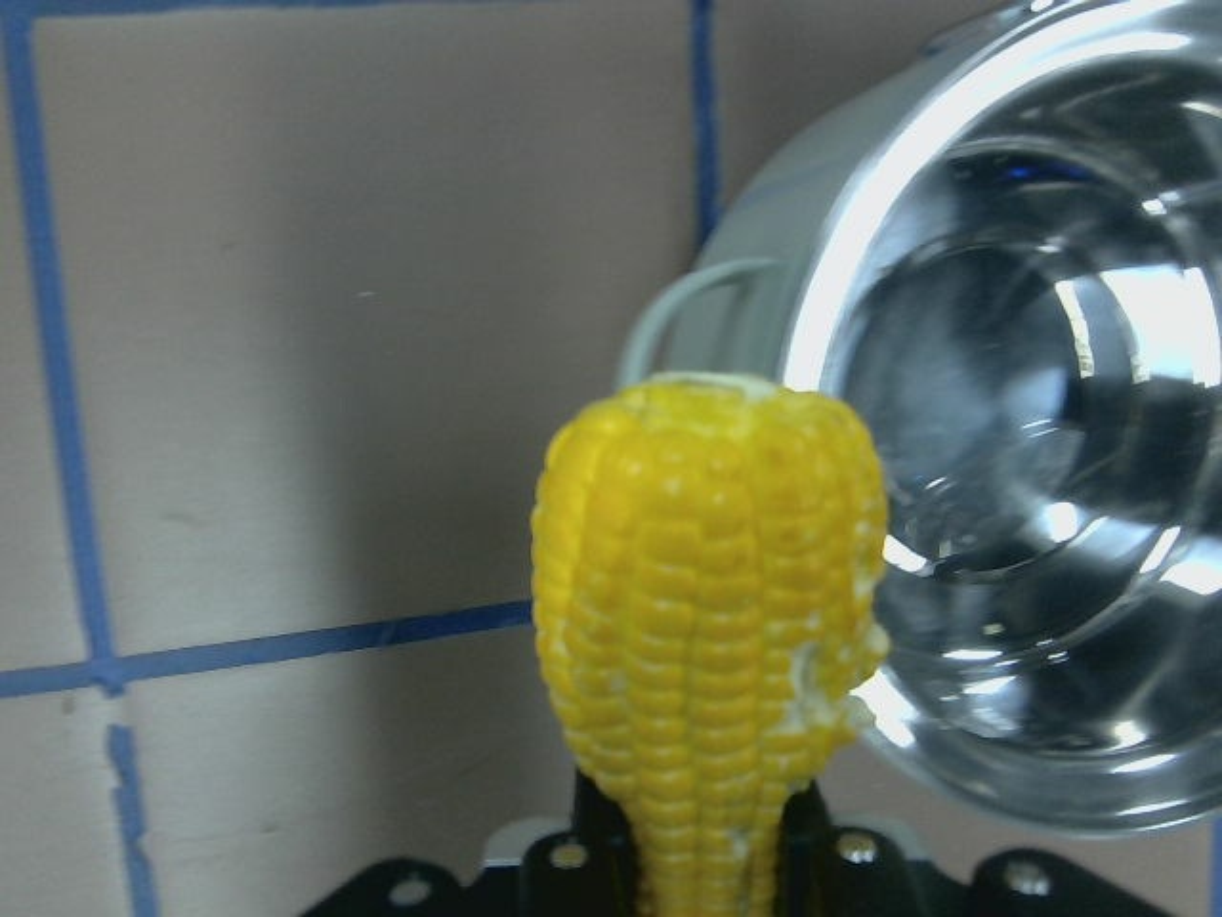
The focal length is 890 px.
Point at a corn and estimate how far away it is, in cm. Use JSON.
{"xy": [711, 516], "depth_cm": 11.4}
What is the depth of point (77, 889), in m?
0.353
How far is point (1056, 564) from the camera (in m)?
0.361
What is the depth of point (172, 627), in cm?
34.5
